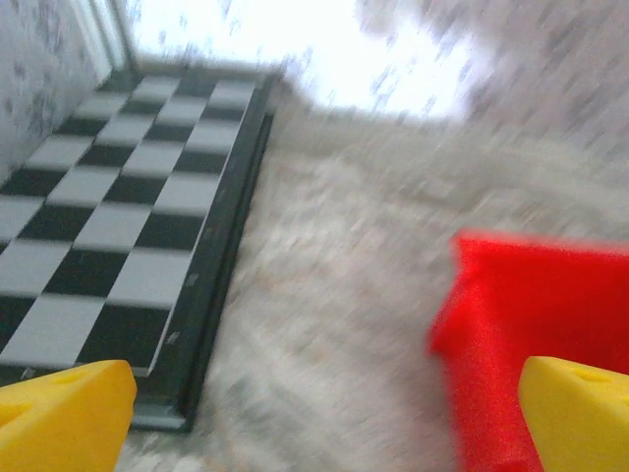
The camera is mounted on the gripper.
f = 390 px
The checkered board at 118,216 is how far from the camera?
roughly 0.272 m
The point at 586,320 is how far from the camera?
roughly 0.252 m
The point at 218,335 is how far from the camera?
roughly 0.258 m
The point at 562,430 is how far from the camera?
roughly 0.078 m
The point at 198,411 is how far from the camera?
roughly 0.224 m
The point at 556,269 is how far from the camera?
roughly 0.220 m
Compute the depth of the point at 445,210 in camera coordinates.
roughly 0.355 m
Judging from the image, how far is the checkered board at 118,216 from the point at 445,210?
roughly 0.272 m
